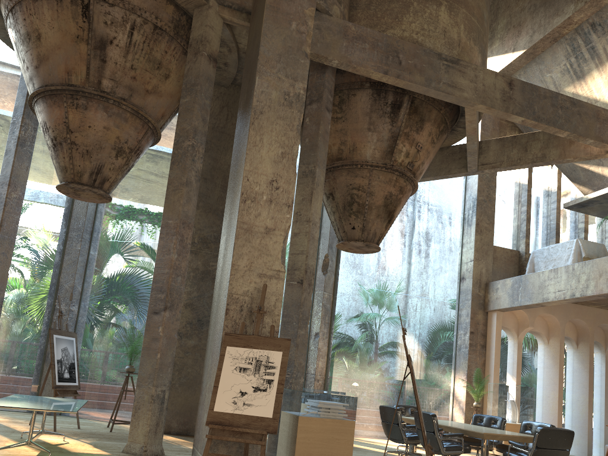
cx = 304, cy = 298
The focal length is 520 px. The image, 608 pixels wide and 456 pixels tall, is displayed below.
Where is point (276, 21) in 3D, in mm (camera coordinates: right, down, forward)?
(-330, -3318, 6239)

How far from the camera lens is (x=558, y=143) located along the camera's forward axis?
9798 mm

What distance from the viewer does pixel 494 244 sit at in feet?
192

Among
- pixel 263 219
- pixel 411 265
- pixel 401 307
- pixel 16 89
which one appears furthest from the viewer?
pixel 411 265

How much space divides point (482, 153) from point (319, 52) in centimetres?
471

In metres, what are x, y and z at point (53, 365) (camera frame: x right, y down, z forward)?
(-3.86, 1.03, 8.05)

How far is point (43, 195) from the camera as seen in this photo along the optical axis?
41.1 meters

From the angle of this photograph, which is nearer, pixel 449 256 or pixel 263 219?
pixel 263 219

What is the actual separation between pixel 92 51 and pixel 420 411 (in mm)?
6529

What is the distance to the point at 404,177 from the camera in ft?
30.0

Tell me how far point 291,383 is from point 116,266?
5026 cm

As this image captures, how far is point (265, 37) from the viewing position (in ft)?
20.2

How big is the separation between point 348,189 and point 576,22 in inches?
270

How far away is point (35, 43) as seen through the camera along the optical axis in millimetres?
7416

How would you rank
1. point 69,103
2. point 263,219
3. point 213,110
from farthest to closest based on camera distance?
point 213,110
point 69,103
point 263,219

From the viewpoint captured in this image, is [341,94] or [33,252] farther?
[33,252]

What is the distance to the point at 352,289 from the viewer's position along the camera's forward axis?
5332cm

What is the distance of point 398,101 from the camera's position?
862 cm

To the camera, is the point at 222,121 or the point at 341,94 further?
the point at 222,121

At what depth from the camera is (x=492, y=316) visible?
41.9 feet

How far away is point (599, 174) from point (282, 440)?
34.9ft

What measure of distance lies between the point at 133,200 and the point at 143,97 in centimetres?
4237

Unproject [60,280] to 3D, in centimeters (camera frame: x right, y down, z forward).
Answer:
(-483, -36, 1037)
